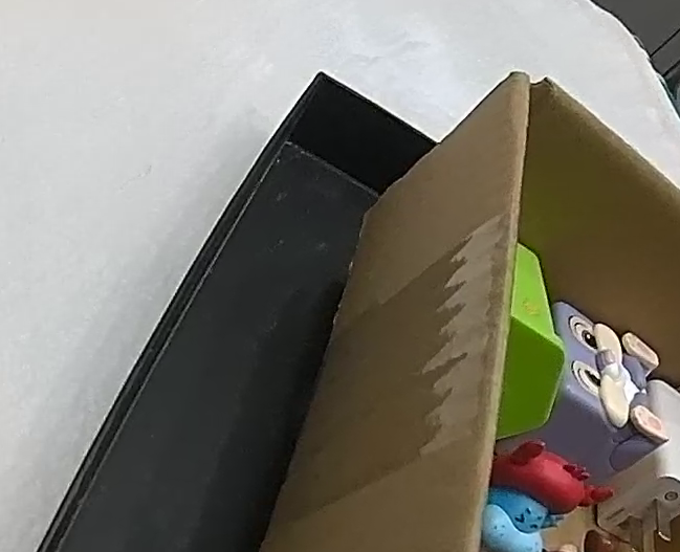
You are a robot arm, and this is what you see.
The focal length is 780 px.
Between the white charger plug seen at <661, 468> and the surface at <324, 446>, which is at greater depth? the white charger plug seen at <661, 468>
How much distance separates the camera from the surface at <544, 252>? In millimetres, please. approximately 247 mm
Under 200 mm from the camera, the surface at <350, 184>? no
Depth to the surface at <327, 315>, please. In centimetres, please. approximately 26 cm
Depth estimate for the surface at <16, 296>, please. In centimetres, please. approximately 21 cm
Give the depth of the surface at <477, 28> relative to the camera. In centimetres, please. approximately 46 cm
